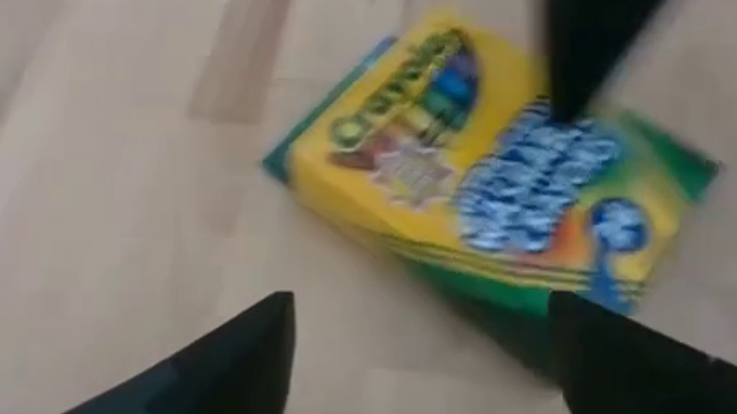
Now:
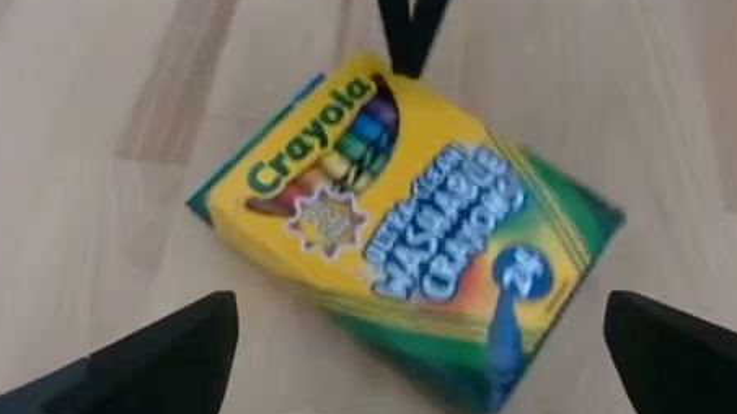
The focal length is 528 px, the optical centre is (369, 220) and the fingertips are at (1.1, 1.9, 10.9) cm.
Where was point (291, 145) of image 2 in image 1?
[370, 101]
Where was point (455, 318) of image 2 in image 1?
[549, 270]
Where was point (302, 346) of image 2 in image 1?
[383, 302]
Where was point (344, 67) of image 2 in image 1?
[419, 24]
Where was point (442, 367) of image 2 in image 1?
[529, 323]
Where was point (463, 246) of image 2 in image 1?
[555, 200]
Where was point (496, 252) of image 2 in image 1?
[590, 205]
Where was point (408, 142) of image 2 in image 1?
[491, 96]
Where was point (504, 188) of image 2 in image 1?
[595, 142]
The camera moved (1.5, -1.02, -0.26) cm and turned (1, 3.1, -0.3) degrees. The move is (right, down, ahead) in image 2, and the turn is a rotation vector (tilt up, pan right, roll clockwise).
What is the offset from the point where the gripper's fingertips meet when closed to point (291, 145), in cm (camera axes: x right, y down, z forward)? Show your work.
In image 1: (370, 101)
Lens distortion: small
Corrected for the turn = (370, 101) rotated by (-1, -3.1, 0.3) degrees = (342, 110)
Parallax in x = 342 - 291 = 51 px
Pixels from centre = 342 - 369 = -27 px
Depth = (focal length * move right - pixels from centre * move ahead) / parallax = (528 * 1.5 - (-27) * (-0.26)) / 51 = (792 - 7.02) / 51 = 784.98 / 51 = 15.4 cm
Right of the camera = (x - centre x) * depth / focal length = (291 - 369) * 15.4 / 528 = -2.3 cm
Down from the camera = (y - centre y) * depth / focal length = (145 - 220) * 15.4 / 528 = -2.2 cm
From the fingertips = (right, down, depth) - fingertips = (-2.3, -2.2, 15.4) - (1.1, 1.9, 10.9) = (-3.4, -4.1, 4.5) cm
Between the fingers? no
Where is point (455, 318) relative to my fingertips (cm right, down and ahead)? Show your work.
In image 1: (549, 270)
Lens distortion: small
Corrected for the turn = (549, 270) rotated by (-1, -3.1, 0.3) degrees = (518, 279)
Parallax in x = 518 - 455 = 63 px
Pixels from centre = 518 - 369 = 149 px
Depth = (focal length * move right - pixels from centre * move ahead) / parallax = (528 * 1.5 - 149 * (-0.26)) / 63 = (792 - (-38.74)) / 63 = 830.74 / 63 = 13.2 cm
Right of the camera = (x - centre x) * depth / focal length = (455 - 369) * 13.2 / 528 = 2.1 cm
Down from the camera = (y - centre y) * depth / focal length = (318 - 220) * 13.2 / 528 = 2.4 cm
From the fingertips = (right, down, depth) - fingertips = (2.1, 2.4, 13.2) - (1.1, 1.9, 10.9) = (1.0, 0.5, 2.3) cm
Between the fingers? no
